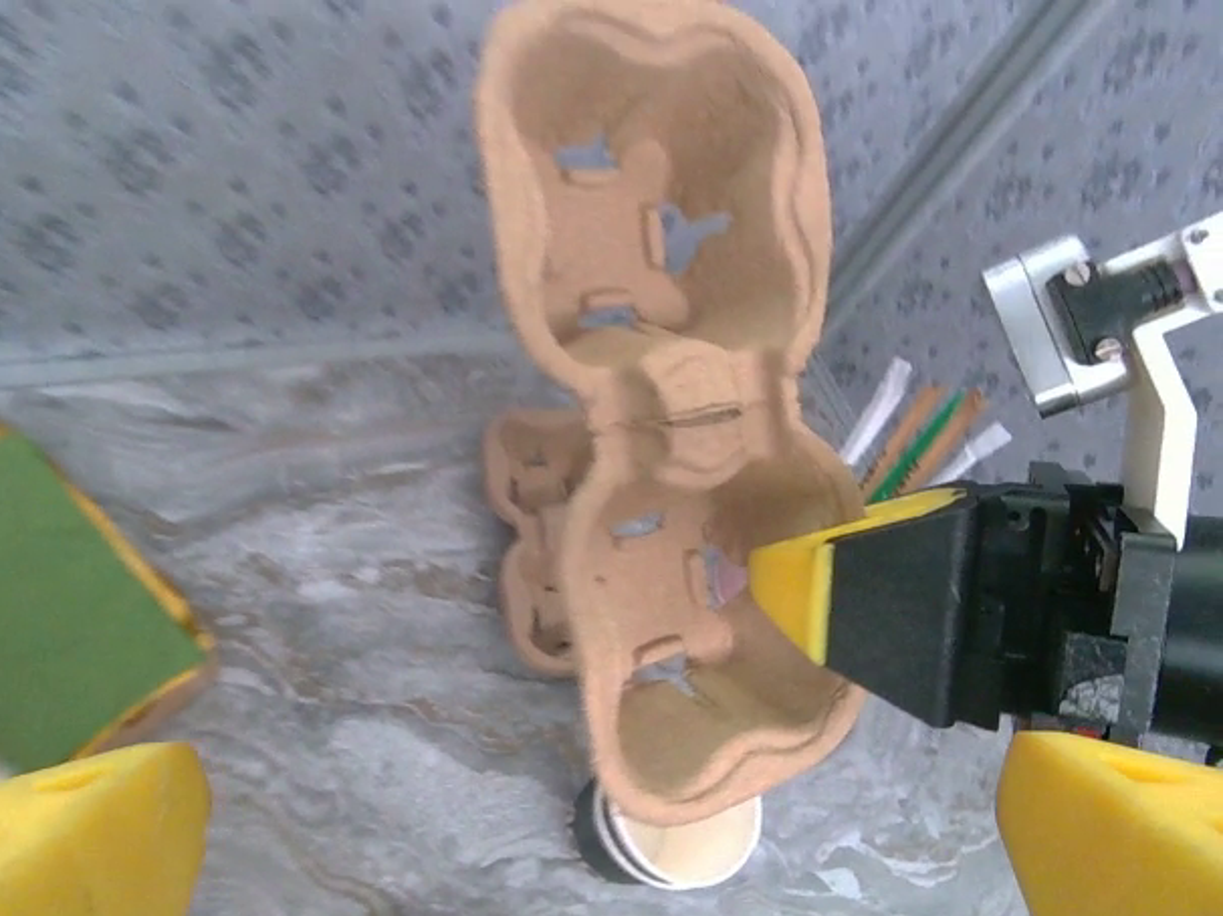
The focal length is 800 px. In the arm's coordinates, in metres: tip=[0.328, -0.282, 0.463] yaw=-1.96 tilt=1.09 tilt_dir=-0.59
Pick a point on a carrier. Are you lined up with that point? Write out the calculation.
Carrier: at (723, 731)
Going straight down, the gripper lands: below the picture
Offset right in the picture ≈ 0.076 m
Offset up in the picture ≈ 0.045 m
Picture right, in the arm's axes = (cos(yaw), sin(yaw)) = (cos(-1.96), sin(-1.96)) = (-0.379, -0.925)
Picture up, in the arm's axes = (-sin(yaw), cos(yaw)) = (0.925, -0.379)
Move = offset right · picture right + offset up · picture up = 0.076 · (-0.379, -0.925) + 0.045 · (0.925, -0.379) = (0.013, -0.087) m
Goal = tip + move = (0.328, -0.282) + (0.013, -0.087) = (0.341, -0.369) m
Length of the move = √(0.013² + (-0.087)²) = 0.088 m
Lined up (within 0.02 m)? 0.088 ≥ 0.02, so no
